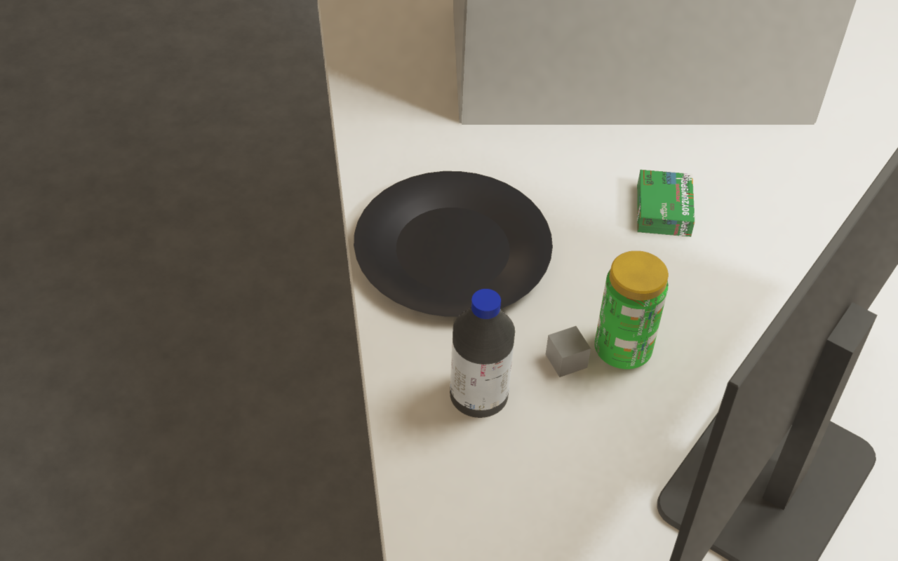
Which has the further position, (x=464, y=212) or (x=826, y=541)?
(x=464, y=212)

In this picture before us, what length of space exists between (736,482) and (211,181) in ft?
5.720

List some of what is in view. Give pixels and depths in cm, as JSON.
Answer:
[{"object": "jar", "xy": [631, 309], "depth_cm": 136.3}, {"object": "box", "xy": [665, 203], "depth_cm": 158.8}]

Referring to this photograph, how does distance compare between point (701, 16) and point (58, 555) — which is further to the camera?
point (58, 555)

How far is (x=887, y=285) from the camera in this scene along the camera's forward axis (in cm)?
154.6

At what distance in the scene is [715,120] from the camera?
1.725 metres

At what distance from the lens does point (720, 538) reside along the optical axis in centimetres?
129.6

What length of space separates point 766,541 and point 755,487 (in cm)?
6.4

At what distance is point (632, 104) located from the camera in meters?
1.698

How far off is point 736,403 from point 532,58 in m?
0.872

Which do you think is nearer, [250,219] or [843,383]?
[843,383]

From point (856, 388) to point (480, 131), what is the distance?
1.965 feet

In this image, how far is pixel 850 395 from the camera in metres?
1.434

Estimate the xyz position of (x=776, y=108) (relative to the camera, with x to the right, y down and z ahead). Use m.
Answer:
(0.447, -0.235, 1.712)

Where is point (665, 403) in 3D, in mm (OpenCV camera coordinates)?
(244, 139, 1419)

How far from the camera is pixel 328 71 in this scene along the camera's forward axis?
70.22 inches

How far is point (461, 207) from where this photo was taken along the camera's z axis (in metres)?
1.607

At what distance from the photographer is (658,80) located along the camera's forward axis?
166.8cm
